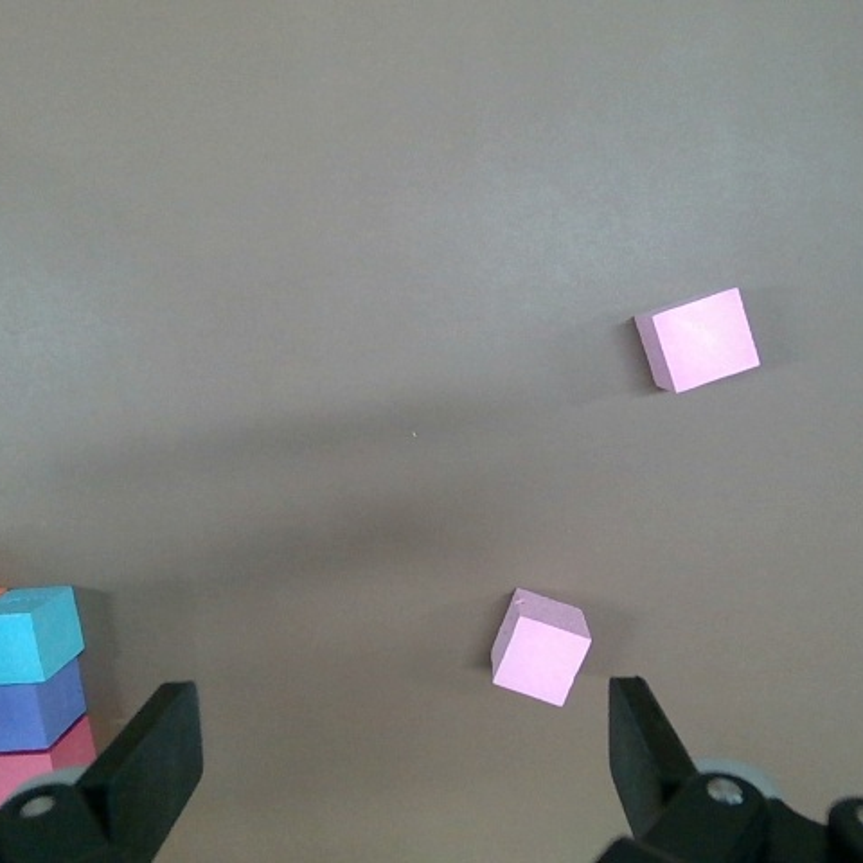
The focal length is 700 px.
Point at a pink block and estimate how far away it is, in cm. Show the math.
Position in the image: (542, 646)
Opposite edges: (524, 693), (557, 601)
Span in the image = √((557 - 524)² + (693 - 601)²) = 98 px
Physical span ≈ 7.7 cm
Distance = focal length · physical span / span in the image = 700 · 7.7 / 98 = 55.0 cm
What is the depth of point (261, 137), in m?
0.542
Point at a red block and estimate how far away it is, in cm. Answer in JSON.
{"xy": [9, 768], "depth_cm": 57.9}
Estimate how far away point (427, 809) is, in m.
0.633
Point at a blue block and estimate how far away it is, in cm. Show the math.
Position in the image: (22, 637)
Opposite edges: (15, 591), (32, 683)
Span in the image = √((32 - 15)² + (683 - 591)²) = 94 px
Physical span ≈ 8.1 cm
Distance = focal length · physical span / span in the image = 700 · 8.1 / 94 = 60.3 cm
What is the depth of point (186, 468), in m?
0.589
